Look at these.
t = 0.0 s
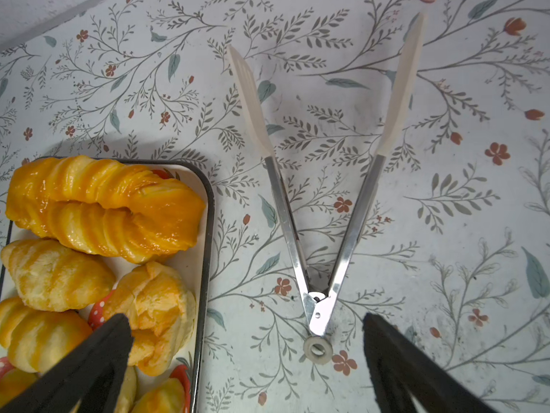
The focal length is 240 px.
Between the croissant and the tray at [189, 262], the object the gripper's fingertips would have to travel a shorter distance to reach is the tray.
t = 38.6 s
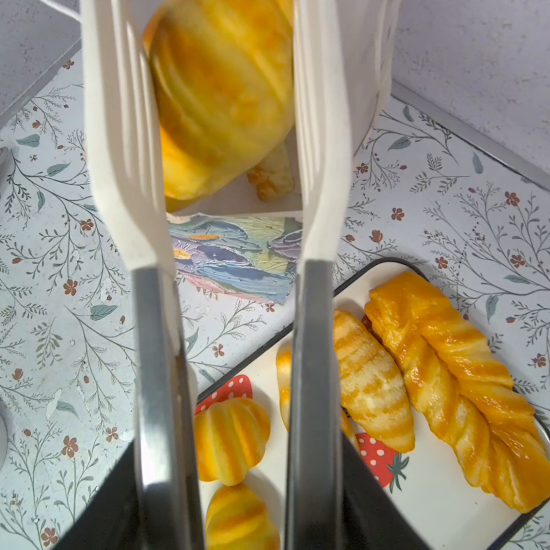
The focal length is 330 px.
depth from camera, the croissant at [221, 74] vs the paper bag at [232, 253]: closer
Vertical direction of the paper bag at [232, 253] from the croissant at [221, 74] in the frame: down
